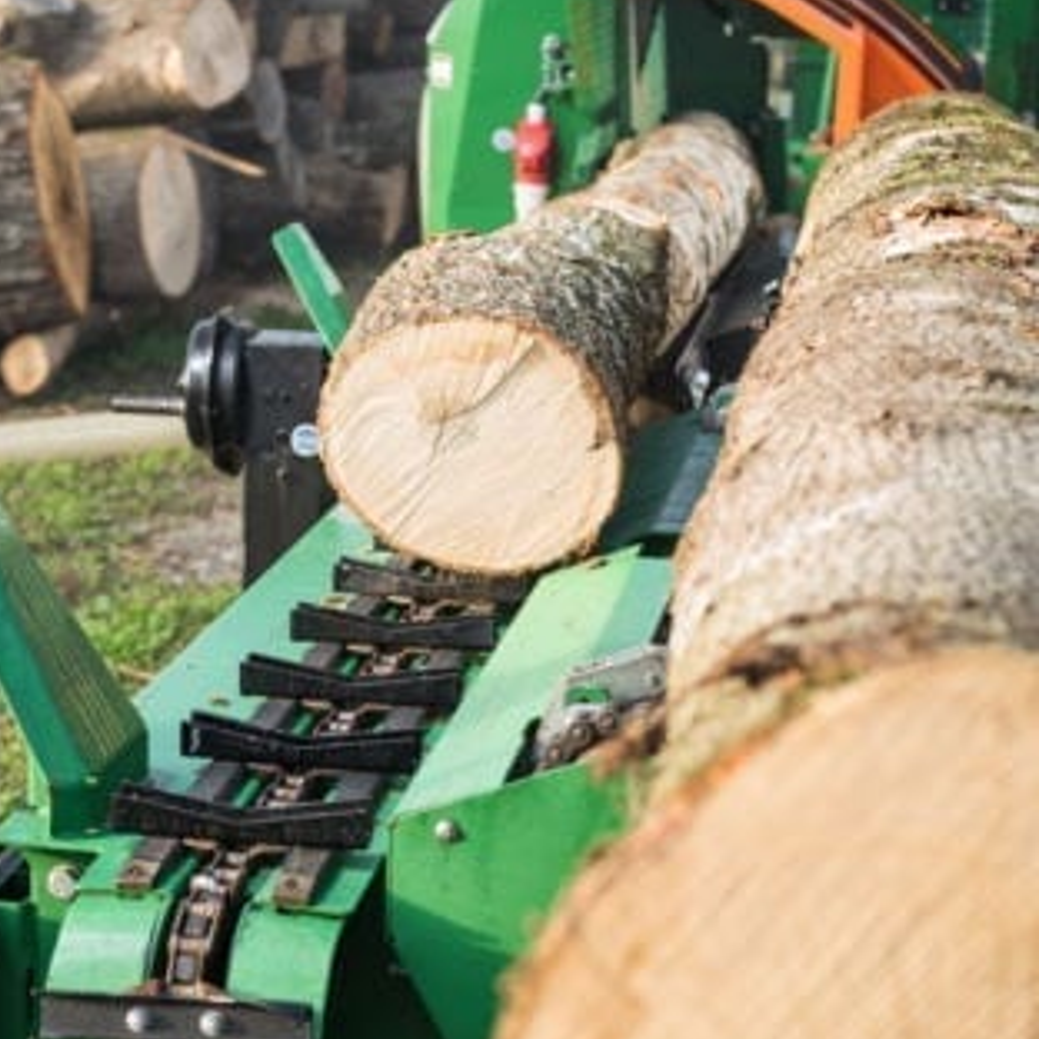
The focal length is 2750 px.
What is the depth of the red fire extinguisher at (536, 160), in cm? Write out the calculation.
Endpoints: (533, 101), (533, 214)
Actual size ≈ 25.9 cm
Apparent size = 214 - 101 = 113 px
Distance = focal length × actual size / apparent size = 2750 × 25.9 / 113 = 630.3 cm
